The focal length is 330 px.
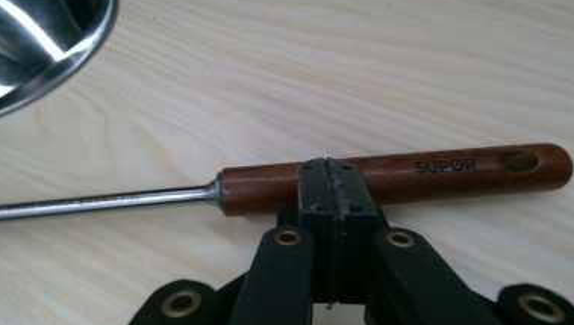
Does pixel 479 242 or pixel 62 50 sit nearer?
pixel 479 242

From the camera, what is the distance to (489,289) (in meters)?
0.111

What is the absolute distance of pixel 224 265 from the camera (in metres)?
0.119

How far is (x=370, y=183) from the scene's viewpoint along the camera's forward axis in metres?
0.095

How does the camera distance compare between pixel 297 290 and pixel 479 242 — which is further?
pixel 479 242

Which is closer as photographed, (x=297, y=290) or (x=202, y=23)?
(x=297, y=290)

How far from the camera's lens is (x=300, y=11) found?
0.604 feet

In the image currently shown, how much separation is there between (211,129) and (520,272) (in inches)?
5.18

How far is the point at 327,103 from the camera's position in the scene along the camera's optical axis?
15.2 cm

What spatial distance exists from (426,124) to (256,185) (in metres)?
0.088

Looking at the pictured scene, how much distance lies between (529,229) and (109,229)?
158mm

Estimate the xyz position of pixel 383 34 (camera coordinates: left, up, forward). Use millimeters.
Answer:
(-51, 68, 172)

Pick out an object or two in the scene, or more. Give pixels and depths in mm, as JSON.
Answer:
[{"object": "spatula", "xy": [394, 174], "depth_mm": 95}]

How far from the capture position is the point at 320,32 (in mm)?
175

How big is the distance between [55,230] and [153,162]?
0.044 metres

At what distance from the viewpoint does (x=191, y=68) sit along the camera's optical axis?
0.545 ft

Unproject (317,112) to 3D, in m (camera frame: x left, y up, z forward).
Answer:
(-0.014, 0.023, 0.150)

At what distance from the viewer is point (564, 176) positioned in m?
0.111
